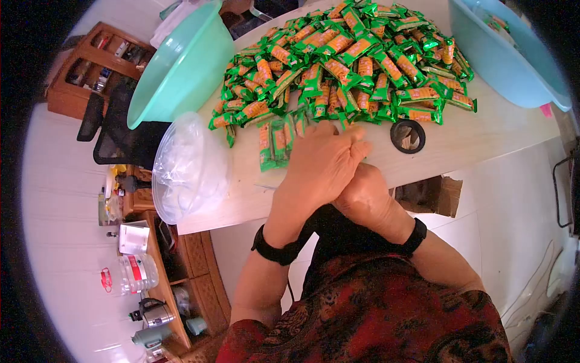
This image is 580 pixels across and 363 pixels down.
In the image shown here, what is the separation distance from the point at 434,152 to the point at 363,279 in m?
0.25

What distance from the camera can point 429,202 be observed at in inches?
23.75

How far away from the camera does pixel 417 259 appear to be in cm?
23.1

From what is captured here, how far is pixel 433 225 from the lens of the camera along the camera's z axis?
0.72m

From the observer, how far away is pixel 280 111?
0.32m

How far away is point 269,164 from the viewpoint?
301 mm

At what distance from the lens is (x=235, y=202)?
1.203ft

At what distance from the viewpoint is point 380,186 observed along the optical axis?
0.24 meters

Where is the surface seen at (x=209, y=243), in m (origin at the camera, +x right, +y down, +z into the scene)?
(-0.732, 0.395, 1.264)

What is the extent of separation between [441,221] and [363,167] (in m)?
0.76

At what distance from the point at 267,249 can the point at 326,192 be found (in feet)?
0.32

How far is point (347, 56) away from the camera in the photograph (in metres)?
0.22

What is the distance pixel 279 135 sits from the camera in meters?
0.31

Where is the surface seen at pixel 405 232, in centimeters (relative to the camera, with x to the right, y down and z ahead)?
(14.7, 5.8, 23.4)

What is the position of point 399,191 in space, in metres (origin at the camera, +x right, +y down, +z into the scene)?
(0.421, -0.002, 0.739)
